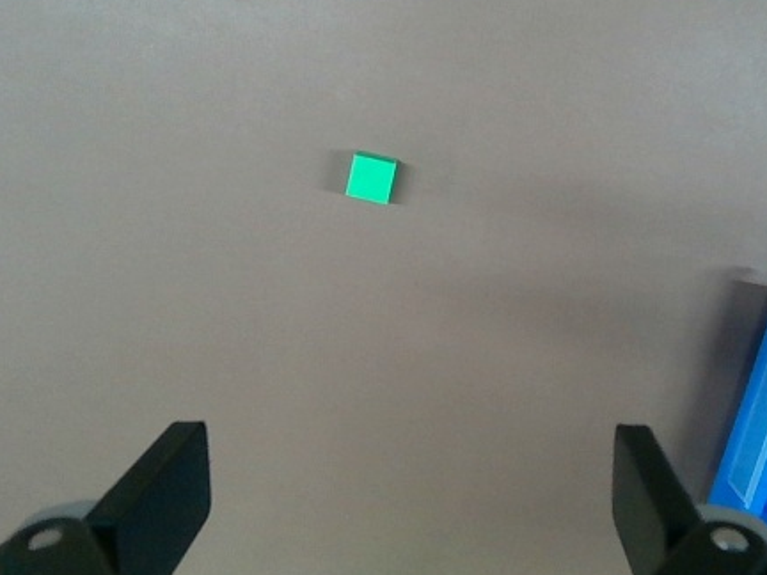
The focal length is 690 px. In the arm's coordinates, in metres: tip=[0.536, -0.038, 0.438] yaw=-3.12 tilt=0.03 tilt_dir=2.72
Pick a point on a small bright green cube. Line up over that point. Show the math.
Small bright green cube: at (373, 173)
Going straight down, the gripper lands at: (431, 229)
Error right in the image ≈ -0.046 m
Error up in the image ≈ 0.052 m
Image right, in the arm's axes = (cos(yaw), sin(yaw)) = (cos(-3.12), sin(-3.12)) = (-1.000, -0.022)
Image up, in the arm's axes = (-sin(yaw), cos(yaw)) = (0.022, -1.000)
Move = error right · image right + error up · image up = -0.046 · (-1.000, -0.022) + 0.052 · (0.022, -1.000) = (0.047, -0.051) m
New position = tip + move = (0.536, -0.038) + (0.047, -0.051) = (0.583, -0.089) m
Length of the move = √(0.047² + (-0.051)²) = 0.069 m
Lined up before the move (within 0.02 m)? 0.069 ≥ 0.02, so no
